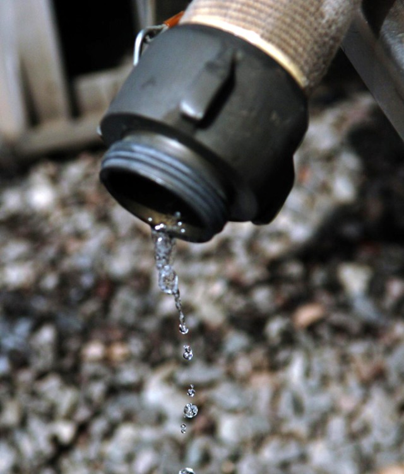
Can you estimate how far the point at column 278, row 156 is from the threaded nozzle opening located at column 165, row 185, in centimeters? 4.9 centimeters
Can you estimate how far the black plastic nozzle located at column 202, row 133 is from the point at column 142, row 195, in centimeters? 7.5 centimeters
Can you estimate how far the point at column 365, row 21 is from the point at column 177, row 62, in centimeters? 10.5 centimeters
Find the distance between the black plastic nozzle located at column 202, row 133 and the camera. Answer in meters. 0.447 meters
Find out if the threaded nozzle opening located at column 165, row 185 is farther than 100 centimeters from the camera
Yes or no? No
